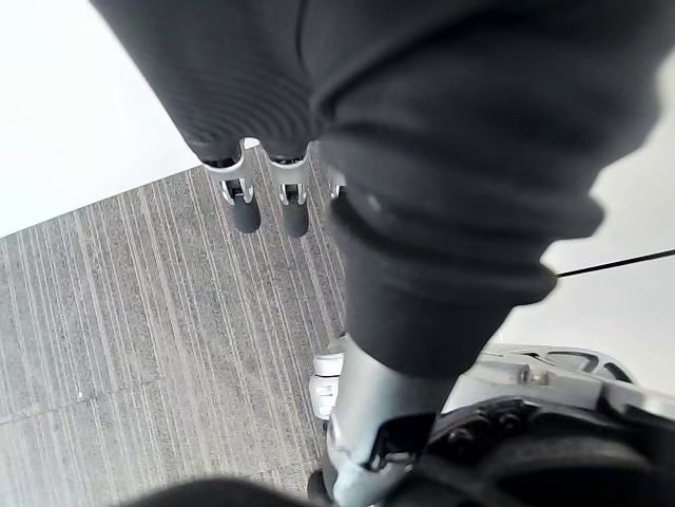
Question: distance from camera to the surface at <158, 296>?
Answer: 63.0 cm

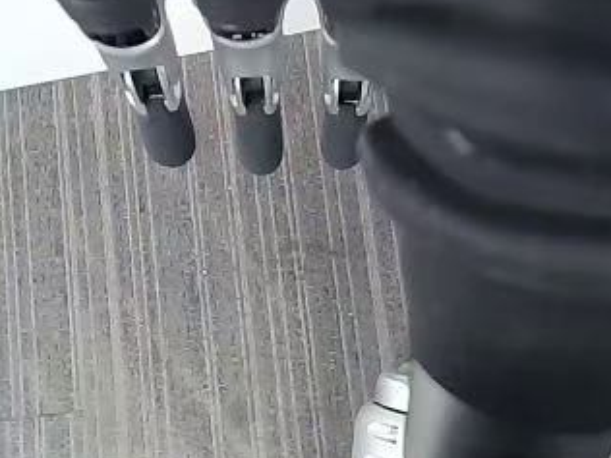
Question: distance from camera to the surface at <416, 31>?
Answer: 6.3 cm

